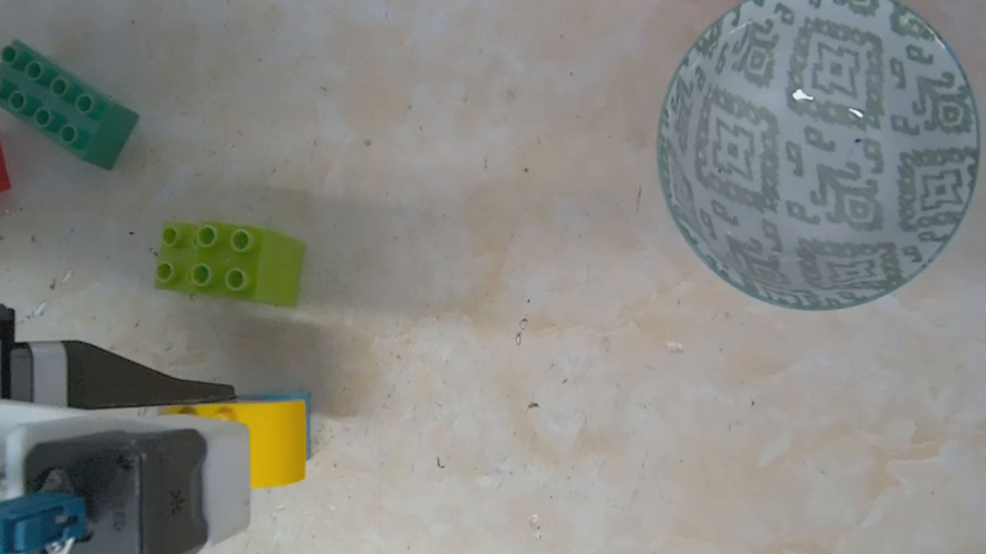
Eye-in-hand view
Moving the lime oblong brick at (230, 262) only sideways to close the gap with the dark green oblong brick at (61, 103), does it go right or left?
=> Left.
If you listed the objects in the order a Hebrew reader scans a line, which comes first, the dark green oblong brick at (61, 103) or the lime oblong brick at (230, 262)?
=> The lime oblong brick.
